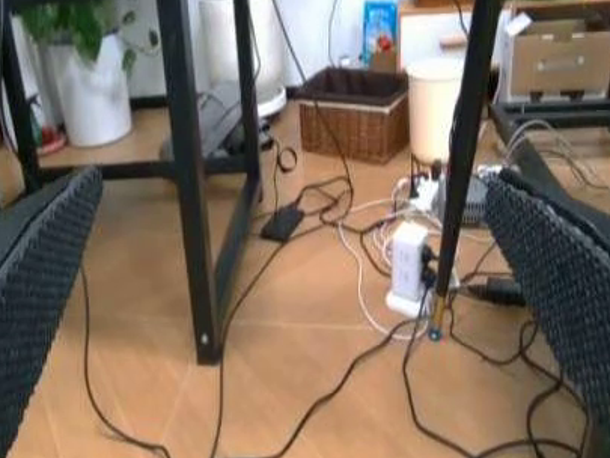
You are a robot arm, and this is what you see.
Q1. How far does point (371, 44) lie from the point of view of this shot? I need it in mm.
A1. approx. 2441 mm

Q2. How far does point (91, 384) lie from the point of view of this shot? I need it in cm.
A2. approx. 116.4 cm

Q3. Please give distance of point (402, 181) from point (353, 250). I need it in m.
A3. approx. 0.413 m

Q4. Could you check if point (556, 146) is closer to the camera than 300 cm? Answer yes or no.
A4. yes

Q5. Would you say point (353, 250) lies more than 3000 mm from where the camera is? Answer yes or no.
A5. no

